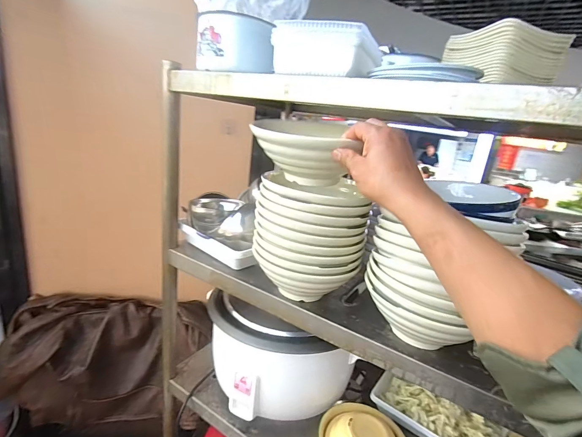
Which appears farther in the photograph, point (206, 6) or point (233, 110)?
point (233, 110)

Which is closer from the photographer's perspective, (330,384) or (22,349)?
(330,384)

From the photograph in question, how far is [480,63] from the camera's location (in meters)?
0.563

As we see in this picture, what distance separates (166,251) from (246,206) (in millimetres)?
234

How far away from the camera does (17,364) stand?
3.567 ft

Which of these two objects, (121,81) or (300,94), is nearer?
(300,94)

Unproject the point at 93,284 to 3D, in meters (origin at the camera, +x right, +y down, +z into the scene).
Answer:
(-0.863, 0.288, 1.368)

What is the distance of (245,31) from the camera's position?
22.59 inches

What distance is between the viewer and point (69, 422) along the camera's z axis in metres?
1.199

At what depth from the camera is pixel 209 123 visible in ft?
3.461

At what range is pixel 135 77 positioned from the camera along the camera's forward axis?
1.241 meters

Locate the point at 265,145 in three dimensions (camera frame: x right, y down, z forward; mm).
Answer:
(-41, -114, 493)

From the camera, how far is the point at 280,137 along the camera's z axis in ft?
1.551

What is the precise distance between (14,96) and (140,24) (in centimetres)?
48.3

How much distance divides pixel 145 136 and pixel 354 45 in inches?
46.51

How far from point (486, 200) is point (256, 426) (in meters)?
0.727

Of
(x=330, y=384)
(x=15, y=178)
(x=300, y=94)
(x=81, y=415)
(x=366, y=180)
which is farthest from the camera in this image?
(x=81, y=415)

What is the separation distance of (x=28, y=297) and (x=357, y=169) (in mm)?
1383

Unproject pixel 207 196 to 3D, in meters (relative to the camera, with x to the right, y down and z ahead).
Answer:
(-0.212, -0.056, 0.795)

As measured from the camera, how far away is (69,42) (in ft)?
3.378

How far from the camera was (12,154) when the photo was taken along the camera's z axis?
40.44 inches

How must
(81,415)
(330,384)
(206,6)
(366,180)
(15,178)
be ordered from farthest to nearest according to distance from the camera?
(81,415) > (15,178) > (330,384) > (206,6) > (366,180)

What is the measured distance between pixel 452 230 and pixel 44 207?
1.364 meters
